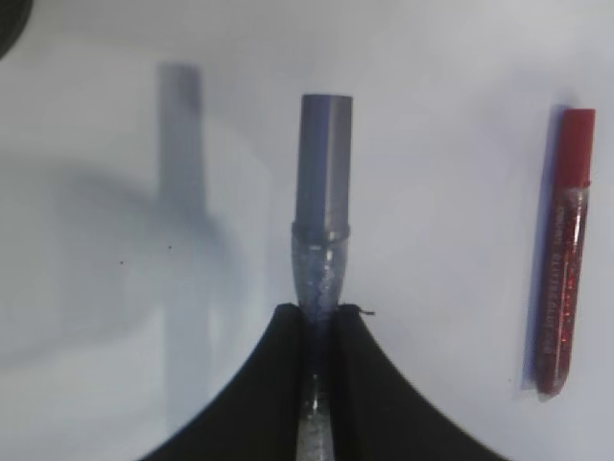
* **far object the point at (x=591, y=16) vs the point at (x=273, y=74):** point at (x=591, y=16)
* **further back: the point at (x=247, y=315) or the point at (x=477, y=281):** point at (x=477, y=281)
* **the point at (x=278, y=50) depth value (cm):** 16.9
* **distance camera to the point at (x=253, y=166) (cm):** 17.3
* **camera depth of the point at (x=107, y=35) (cm):** 15.3
* **the point at (x=477, y=281) distance from the point at (x=247, y=315) (cm):** 10.2
* **the point at (x=253, y=166) to the point at (x=273, y=74) dist (cm):** 3.4
